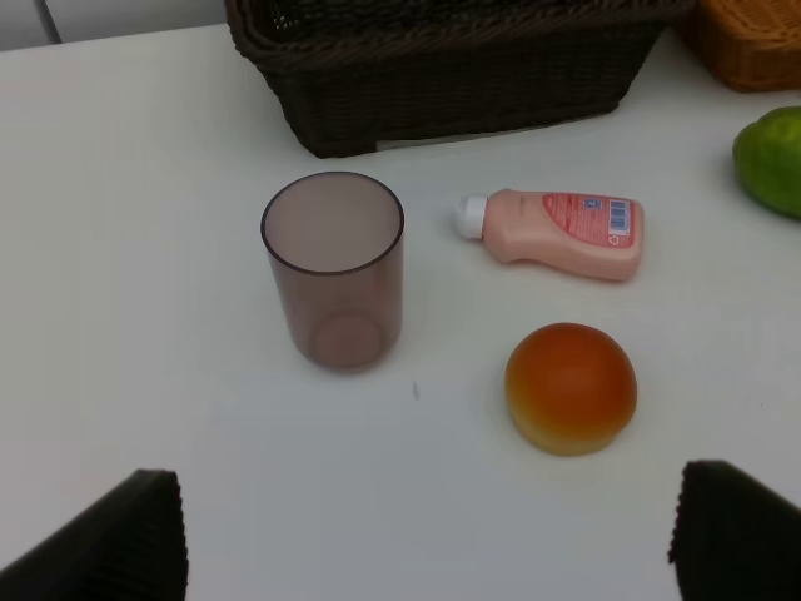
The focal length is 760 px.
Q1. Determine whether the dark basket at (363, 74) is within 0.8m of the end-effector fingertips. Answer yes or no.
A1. yes

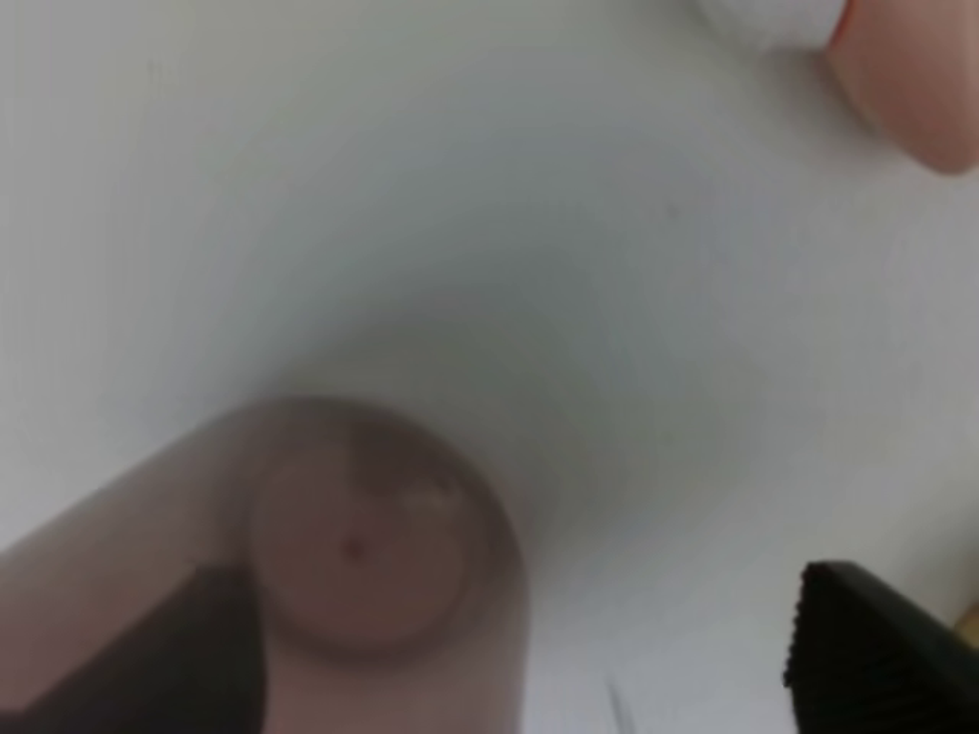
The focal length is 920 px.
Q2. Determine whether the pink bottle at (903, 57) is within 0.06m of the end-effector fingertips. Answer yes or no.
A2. no

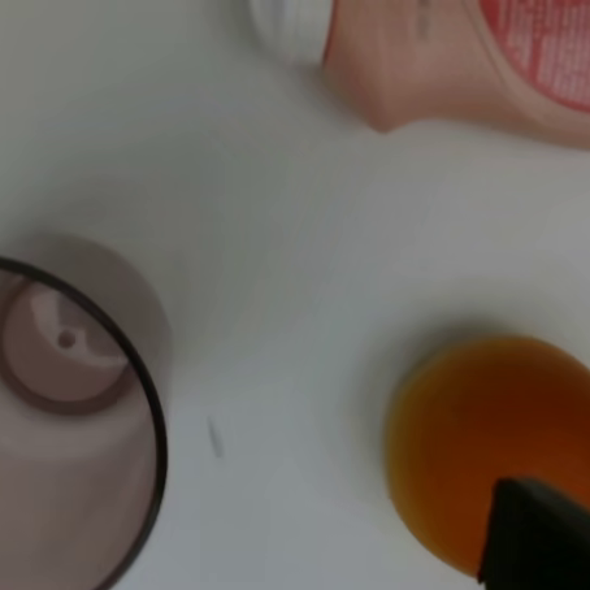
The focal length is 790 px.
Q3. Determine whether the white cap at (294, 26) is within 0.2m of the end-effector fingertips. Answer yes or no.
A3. yes

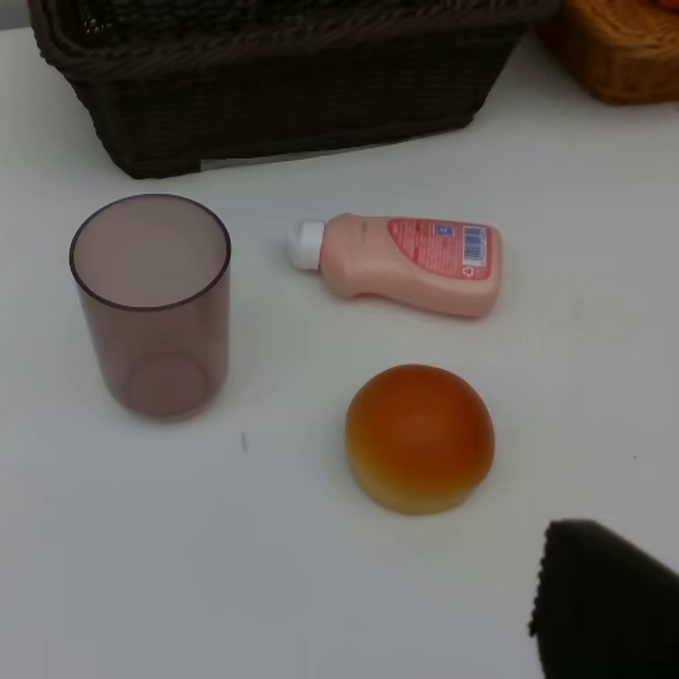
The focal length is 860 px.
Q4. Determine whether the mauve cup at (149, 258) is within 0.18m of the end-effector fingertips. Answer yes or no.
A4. no

